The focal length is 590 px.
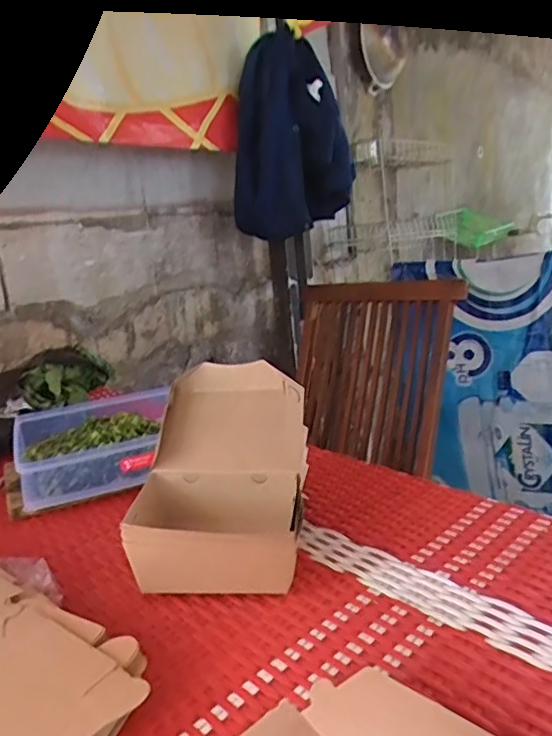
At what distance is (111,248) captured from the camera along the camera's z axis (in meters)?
1.402

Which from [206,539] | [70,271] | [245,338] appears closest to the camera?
[206,539]

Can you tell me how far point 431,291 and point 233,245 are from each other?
59.6 cm

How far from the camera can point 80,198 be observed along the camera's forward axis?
1.309 m

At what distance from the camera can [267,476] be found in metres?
0.537

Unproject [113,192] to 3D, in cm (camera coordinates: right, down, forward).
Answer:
(-37.9, -41.0, 136.8)

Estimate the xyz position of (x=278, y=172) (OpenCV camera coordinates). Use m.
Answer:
(0.006, -0.467, 1.400)

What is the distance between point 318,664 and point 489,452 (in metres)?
1.451

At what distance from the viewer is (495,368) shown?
1.675m

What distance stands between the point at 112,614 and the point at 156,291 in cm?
111.9

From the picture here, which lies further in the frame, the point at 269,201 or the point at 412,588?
the point at 269,201

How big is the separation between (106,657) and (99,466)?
31.3cm

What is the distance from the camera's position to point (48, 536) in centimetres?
61.5

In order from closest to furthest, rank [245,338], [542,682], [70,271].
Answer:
[542,682] < [70,271] < [245,338]

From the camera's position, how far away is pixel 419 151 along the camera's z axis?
5.597 feet

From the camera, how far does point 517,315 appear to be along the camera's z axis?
1626mm

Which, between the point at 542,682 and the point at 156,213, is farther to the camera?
the point at 156,213

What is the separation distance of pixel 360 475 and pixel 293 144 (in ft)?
3.194

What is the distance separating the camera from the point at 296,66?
138.8 centimetres

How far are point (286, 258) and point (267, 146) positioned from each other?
316 mm

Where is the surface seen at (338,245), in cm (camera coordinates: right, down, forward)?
(20.1, -39.4, 188.4)

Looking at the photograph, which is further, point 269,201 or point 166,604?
point 269,201

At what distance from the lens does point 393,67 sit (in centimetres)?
172.7
